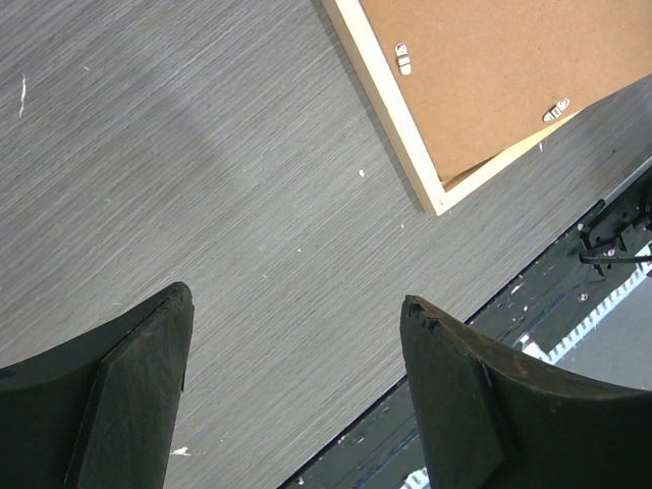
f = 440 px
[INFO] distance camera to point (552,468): 6.3cm
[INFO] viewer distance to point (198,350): 35.0cm
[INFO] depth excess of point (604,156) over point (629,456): 40.6cm
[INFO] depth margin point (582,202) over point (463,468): 37.0cm
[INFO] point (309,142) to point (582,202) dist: 30.5cm
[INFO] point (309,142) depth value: 34.1cm
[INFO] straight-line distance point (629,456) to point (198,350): 33.4cm
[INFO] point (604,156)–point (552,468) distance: 48.4cm
